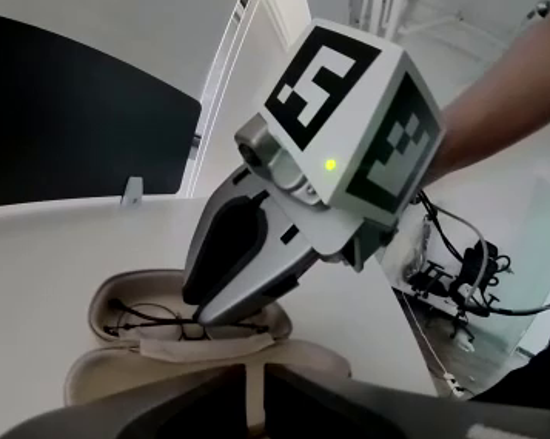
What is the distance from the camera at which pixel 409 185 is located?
0.111m

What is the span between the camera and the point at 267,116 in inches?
4.96

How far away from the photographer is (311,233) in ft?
0.407

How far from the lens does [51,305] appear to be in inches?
5.29

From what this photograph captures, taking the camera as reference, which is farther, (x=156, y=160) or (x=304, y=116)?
(x=156, y=160)

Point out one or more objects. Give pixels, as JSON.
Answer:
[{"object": "glasses", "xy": [140, 319]}, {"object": "case lid", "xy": [310, 361]}]

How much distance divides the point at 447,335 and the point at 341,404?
3.290m

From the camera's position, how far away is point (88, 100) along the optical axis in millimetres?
279

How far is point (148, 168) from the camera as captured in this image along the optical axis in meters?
0.456

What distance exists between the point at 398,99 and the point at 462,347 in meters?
3.293

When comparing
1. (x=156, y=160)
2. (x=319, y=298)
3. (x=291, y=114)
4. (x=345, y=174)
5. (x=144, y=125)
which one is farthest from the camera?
(x=156, y=160)

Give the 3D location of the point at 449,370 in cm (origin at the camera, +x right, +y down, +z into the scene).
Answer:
(161.0, 129.3, 157.3)

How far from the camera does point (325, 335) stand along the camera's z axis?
0.827 feet

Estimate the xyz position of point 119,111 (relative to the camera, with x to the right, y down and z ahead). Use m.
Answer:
(-0.260, -0.194, 0.339)

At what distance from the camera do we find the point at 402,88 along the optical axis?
0.078 m

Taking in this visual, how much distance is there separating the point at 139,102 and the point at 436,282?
3182 mm

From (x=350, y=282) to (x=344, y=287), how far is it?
4.0 cm

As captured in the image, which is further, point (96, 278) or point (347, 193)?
point (96, 278)
